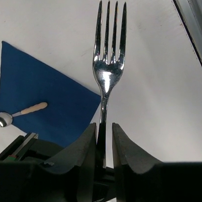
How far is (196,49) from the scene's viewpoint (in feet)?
0.808

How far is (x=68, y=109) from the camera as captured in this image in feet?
1.213

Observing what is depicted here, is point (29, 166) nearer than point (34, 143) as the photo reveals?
Yes

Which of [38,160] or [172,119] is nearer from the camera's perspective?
[38,160]

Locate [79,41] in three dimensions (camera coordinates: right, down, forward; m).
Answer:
(-0.032, -0.088, 0.290)

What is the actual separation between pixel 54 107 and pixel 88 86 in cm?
9.3

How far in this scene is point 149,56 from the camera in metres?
0.269

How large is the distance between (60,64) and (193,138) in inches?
9.95

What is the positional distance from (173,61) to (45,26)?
0.194m

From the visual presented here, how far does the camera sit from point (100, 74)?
5.23 inches

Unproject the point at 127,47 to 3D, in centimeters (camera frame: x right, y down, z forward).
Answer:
(3.7, -7.5, 27.2)

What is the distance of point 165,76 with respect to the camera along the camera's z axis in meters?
0.277

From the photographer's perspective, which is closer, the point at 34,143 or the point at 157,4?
the point at 34,143

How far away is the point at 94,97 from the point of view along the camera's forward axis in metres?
0.336

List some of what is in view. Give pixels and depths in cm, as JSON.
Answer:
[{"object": "fork", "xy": [108, 74], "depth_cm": 13.2}, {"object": "paper napkin", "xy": [46, 92], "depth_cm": 36.3}]

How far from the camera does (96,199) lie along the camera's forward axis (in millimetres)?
147

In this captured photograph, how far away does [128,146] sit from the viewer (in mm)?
96

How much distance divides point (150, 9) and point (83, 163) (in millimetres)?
222
